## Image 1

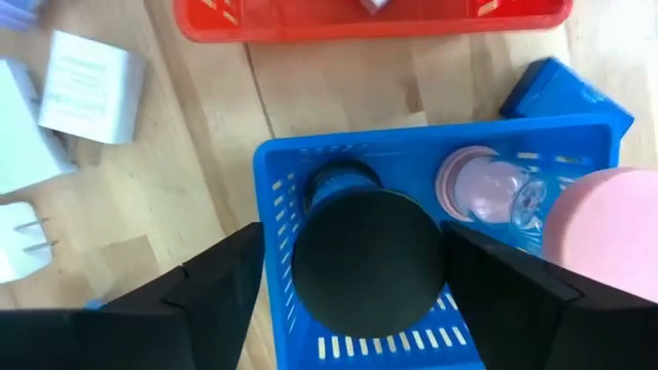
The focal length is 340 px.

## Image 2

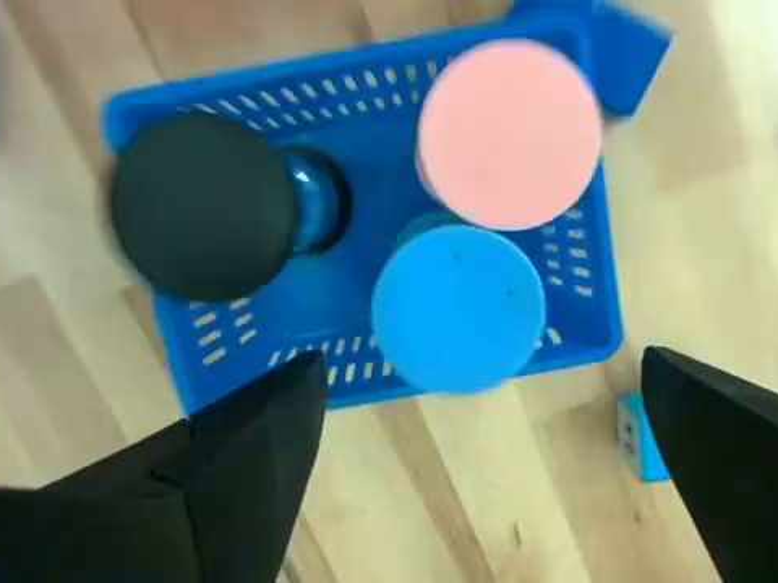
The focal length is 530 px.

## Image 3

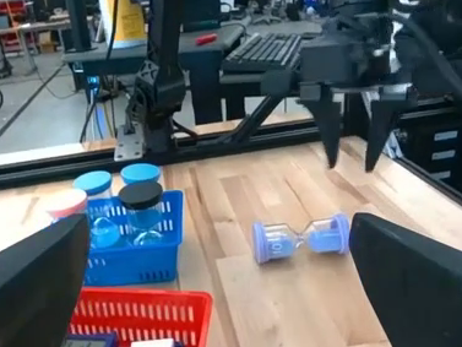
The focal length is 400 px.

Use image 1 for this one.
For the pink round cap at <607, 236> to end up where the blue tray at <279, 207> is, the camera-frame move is 106mm to the left, 6mm up and 47mm forward.
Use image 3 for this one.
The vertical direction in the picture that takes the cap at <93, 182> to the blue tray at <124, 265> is down.
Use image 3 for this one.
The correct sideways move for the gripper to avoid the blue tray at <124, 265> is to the right.
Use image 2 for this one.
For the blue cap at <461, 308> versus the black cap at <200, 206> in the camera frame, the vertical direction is down.
